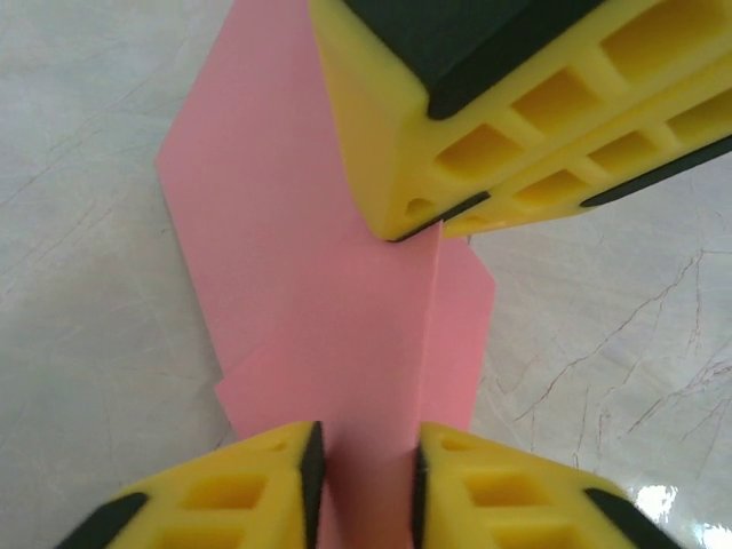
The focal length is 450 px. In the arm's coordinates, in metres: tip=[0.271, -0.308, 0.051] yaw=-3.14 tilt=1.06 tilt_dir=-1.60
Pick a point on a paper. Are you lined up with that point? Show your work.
Paper: pixel (309, 285)
Going straight down, the gripper lands at: (363, 445)
Error right in the picture ≈ -0.013 m
Error up in the picture ≈ 0.036 m
Picture right, in the arm's axes = (cos(yaw), sin(yaw)) = (cos(-3.14), sin(-3.14)) = (-1.000, -0.002)
Picture up, in the arm's axes = (-sin(yaw), cos(yaw)) = (0.002, -1.000)
Move = error right × picture right + error up × picture up = -0.013 × (-1.000, -0.002) + 0.036 × (0.002, -1.000) = (0.013, -0.036) m
New position = tip + move = (0.271, -0.308) + (0.013, -0.036) = (0.284, -0.344) m
Length of the move = √(0.013² + (-0.036)²) = 0.038 m
Lined up (within 0.02 m)? 0.038 ≥ 0.02, so no
